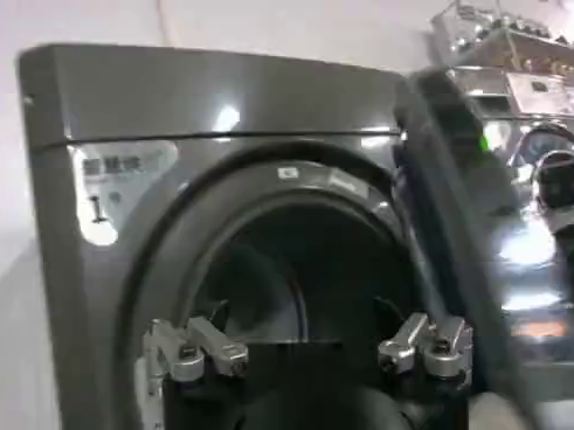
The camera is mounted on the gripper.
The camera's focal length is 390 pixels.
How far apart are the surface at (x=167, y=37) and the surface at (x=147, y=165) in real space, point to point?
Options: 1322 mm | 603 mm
1322 mm
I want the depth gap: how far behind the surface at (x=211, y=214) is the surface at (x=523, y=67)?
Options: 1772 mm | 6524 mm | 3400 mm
1772 mm
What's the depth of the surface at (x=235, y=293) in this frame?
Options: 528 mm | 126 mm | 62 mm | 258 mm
528 mm
